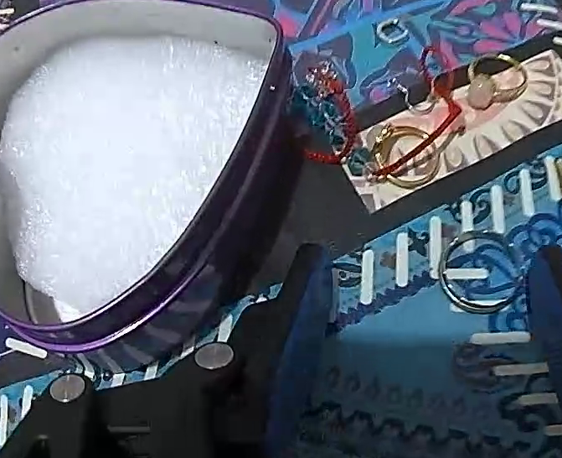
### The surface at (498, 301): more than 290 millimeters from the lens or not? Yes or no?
No.

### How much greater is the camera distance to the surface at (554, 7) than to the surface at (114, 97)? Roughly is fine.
Something like 26 millimeters.

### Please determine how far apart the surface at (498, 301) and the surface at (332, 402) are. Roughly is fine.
approx 50 millimeters

